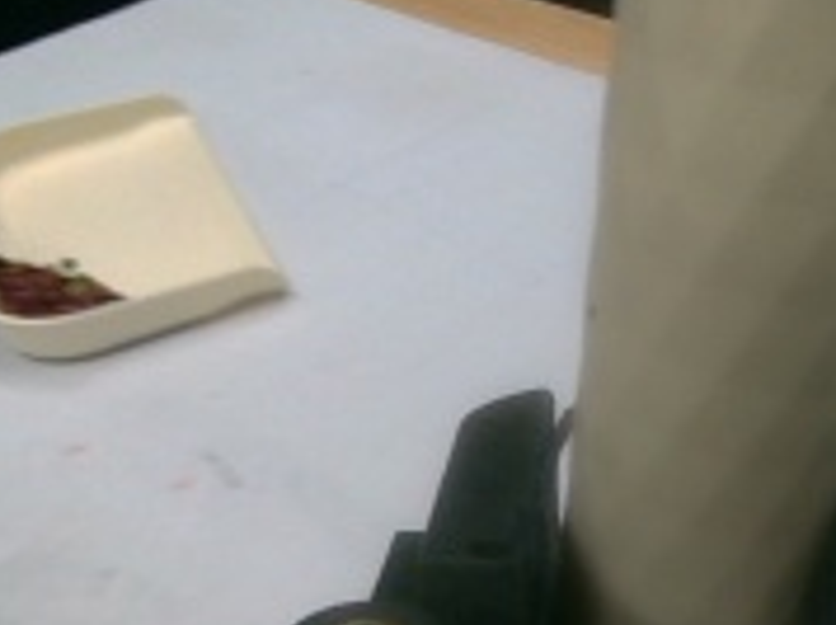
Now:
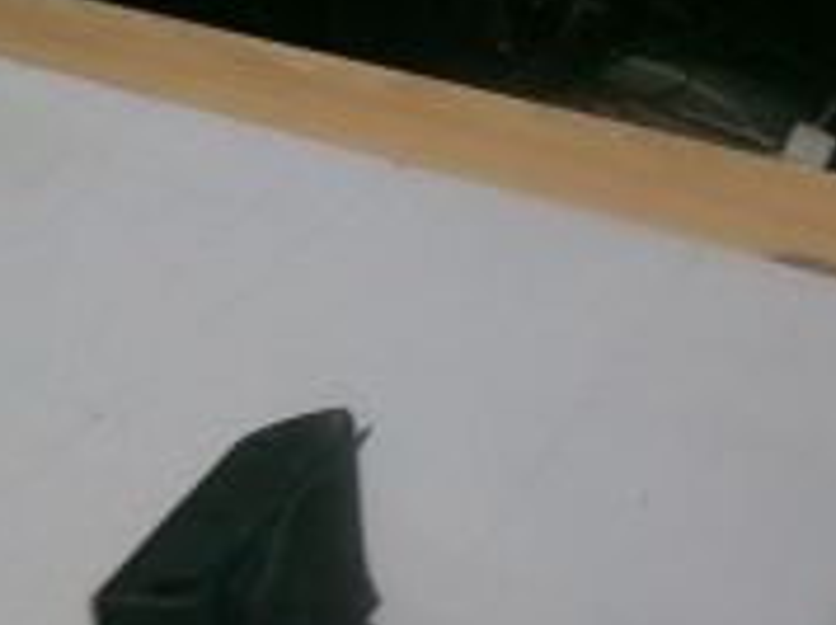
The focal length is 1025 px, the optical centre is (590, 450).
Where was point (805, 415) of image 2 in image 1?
out of view
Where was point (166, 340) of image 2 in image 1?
[584, 237]
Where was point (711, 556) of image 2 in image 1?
out of view
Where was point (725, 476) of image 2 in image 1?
out of view
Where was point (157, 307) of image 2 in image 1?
[576, 214]
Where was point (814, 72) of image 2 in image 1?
out of view
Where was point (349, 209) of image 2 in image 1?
hidden
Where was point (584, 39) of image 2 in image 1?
out of view
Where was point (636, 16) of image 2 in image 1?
out of view
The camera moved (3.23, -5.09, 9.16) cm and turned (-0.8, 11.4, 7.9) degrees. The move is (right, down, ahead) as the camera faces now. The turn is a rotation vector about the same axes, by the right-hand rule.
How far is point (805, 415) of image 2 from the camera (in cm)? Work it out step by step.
In image 1: out of view, so can't triangulate
Depth by eye ≈ 28.2 cm
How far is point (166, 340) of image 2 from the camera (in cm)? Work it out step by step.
In image 1: (584, 237)
Lens distortion: small
Without the rotation = (584, 237) rotated by (0.8, -11.4, -7.9) degrees = (346, 234)
Parallax in x = 346 - 166 = 180 px
Pixels from centre = 346 - 590 = -244 px
Depth = (focal length × move right - pixels from centre × move ahead) / parallax = (1025 × 3.23 - (-244) × 9.16) / 180 = (3310.75 - (-2235.04)) / 180 = 5545.79 / 180 = 30.8 cm
